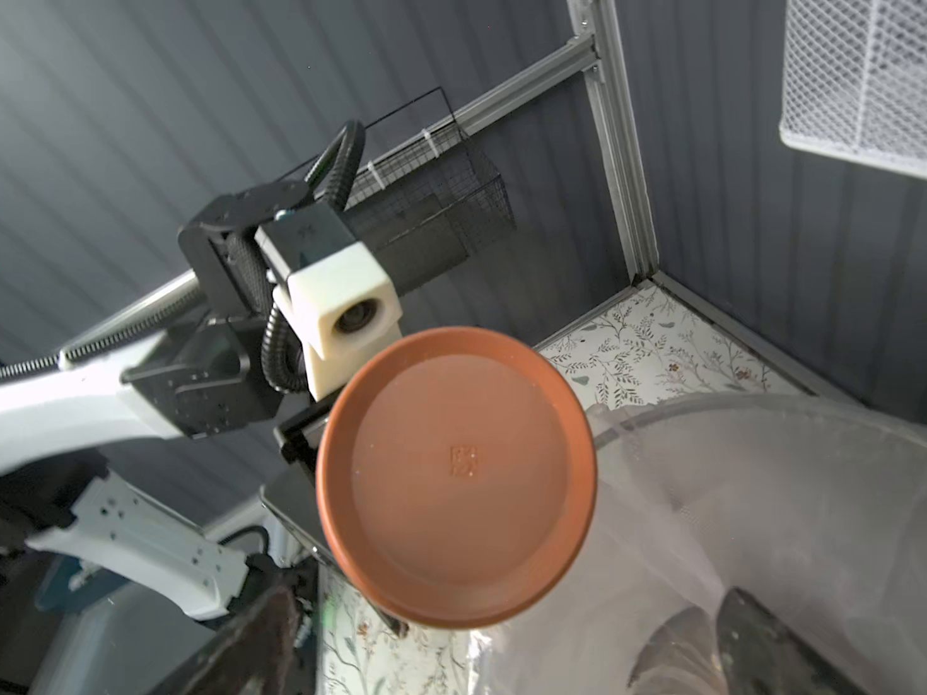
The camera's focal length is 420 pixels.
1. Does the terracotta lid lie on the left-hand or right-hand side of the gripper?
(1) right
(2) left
(2)
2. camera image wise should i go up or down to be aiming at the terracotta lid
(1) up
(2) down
(1)
